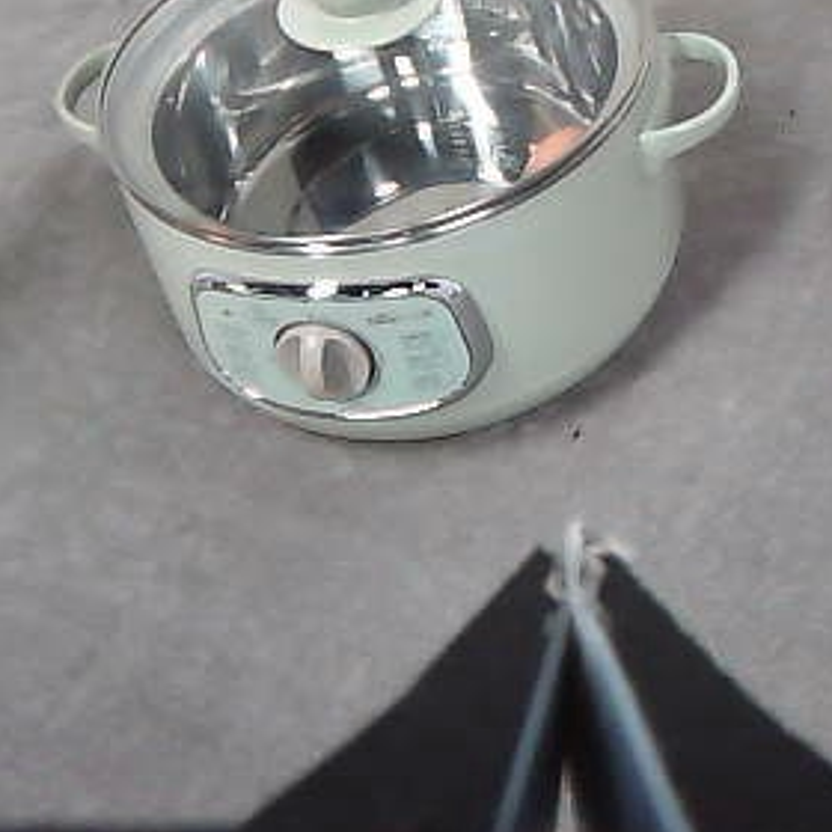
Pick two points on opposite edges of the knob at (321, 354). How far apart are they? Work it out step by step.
Actual size ≈ 3.9 cm
Edges: (290, 327), (361, 390)
Size in the image = √((361 - 290)² + (390 - 327)²) = 95 px
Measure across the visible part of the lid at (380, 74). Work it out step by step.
Actual size ≈ 23.6 cm
Edges: (103, 130), (645, 21)
Size in the image = √((645 - 103)² + (130 - 21)²) = 553 px
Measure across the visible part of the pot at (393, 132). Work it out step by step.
Actual size ≈ 23.4 cm
Edges: (169, 298), (653, 25)
Size in the image = √((653 - 169)² + (298 - 25)²) = 556 px
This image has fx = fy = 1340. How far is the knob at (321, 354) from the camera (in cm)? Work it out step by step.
Depth = focal length · actual size / size in the image = 1340 · 3.9 / 95 = 55.0 cm
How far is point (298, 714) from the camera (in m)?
0.522
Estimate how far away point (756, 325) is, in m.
0.627
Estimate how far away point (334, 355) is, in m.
0.527
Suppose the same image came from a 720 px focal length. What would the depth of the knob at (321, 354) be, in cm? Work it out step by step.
Depth = focal length · actual size / size in the image = 720 · 3.9 / 95 = 29.6 cm
